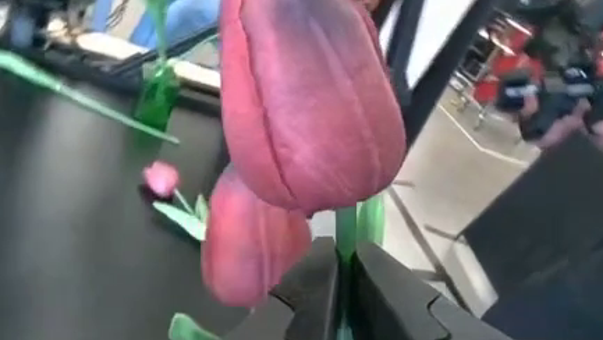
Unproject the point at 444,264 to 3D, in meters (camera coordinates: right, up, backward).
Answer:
(0.781, -0.513, -2.439)

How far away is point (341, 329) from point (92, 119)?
2.066 feet

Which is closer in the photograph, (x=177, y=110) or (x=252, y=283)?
(x=252, y=283)

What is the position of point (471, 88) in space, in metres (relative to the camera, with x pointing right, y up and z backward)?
(1.786, 0.854, -4.750)

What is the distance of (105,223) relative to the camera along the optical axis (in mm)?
491

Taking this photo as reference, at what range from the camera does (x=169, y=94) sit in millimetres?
687

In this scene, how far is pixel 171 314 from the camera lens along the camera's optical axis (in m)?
0.436

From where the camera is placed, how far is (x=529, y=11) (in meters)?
0.656

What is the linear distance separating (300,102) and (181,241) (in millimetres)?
466

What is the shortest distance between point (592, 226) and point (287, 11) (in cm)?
231.8

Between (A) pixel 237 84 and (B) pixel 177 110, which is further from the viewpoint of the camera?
(B) pixel 177 110

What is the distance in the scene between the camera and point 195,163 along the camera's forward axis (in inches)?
25.91

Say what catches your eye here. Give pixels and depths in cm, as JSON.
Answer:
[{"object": "pink artificial tulip", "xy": [308, 87], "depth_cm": 8.5}]

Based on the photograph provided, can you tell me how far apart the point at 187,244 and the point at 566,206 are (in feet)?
7.030

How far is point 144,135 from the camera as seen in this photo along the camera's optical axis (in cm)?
65.6

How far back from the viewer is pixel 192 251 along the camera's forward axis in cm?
51.6

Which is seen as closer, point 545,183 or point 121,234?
point 121,234

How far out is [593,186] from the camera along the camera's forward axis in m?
2.043
